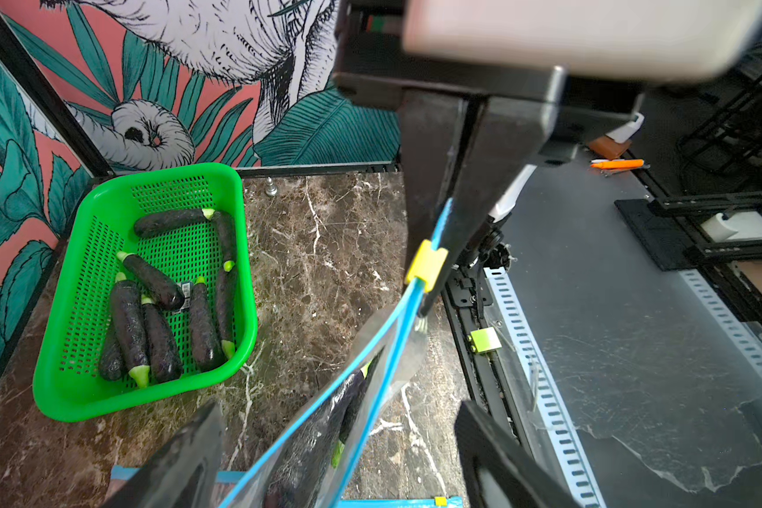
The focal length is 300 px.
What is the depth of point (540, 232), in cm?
60.8
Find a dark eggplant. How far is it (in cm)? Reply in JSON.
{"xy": [167, 292], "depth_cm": 47.4}
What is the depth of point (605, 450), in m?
0.408
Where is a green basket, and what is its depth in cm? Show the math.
Position in the image: (73, 395)
Opposite edges: (53, 302), (251, 280)
Span in pixels = √((251 - 53)² + (302 - 280)²) = 199 px
Actual span ≈ 26.8 cm
Depth = focal length × actual span / span in pixels = 300 × 26.8 / 199 = 40.4 cm
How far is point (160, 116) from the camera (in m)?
0.643
